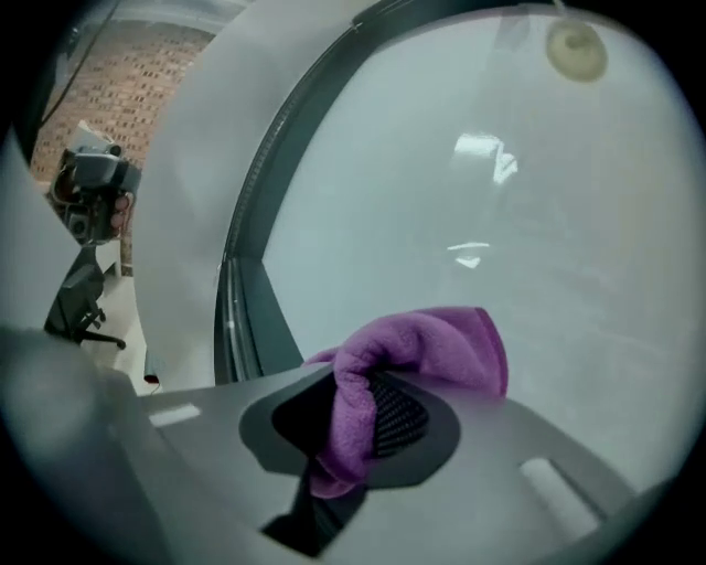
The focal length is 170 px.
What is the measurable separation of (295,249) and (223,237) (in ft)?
0.983

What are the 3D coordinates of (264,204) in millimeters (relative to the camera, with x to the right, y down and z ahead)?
(-213, -182, 351)

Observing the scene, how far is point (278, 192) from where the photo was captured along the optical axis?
35.1 centimetres

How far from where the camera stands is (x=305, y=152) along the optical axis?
328 mm

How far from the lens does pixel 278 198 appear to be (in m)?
0.357

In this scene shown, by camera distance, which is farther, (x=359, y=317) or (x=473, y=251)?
(x=359, y=317)

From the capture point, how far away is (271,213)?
367 millimetres

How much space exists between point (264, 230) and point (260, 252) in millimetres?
59

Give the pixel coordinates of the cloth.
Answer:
(425,354)

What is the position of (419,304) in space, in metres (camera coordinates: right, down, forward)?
(0.052, 0.018, 0.124)

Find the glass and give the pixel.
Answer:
[496,200]

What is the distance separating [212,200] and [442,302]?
0.542 m

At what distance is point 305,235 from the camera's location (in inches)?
10.48

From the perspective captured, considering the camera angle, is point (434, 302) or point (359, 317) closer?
point (434, 302)

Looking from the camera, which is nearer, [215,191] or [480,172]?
[480,172]

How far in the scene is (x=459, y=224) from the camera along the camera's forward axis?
0.107m

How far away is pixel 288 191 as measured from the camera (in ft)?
1.146

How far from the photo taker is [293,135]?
295 mm

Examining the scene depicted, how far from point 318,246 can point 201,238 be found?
0.400 meters
